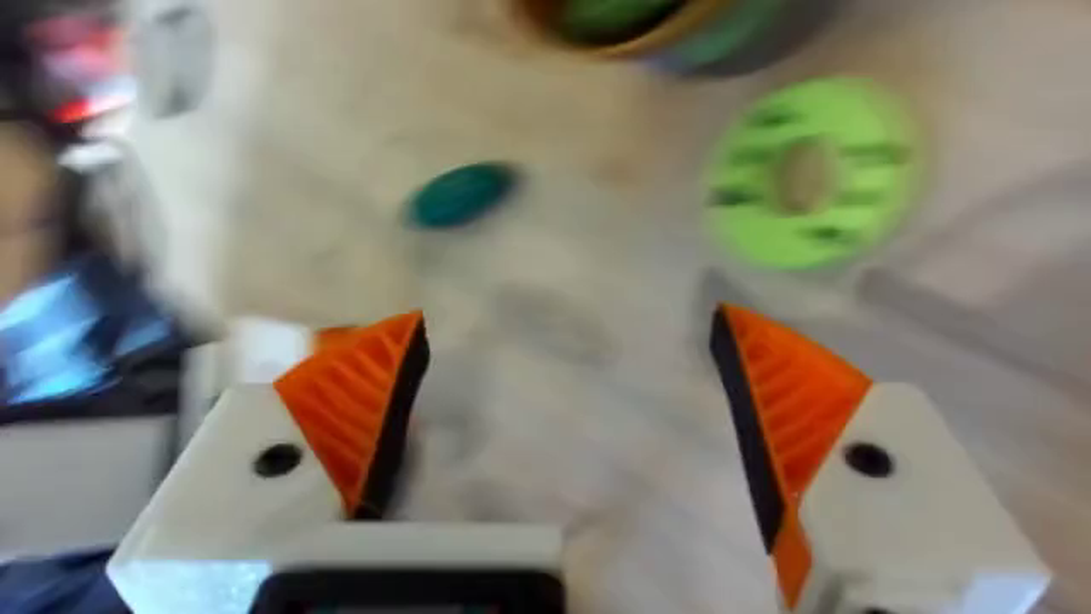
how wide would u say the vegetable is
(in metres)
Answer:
0.038
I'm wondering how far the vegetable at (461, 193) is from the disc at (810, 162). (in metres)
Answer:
0.218
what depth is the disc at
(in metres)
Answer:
0.301
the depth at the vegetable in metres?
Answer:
0.415
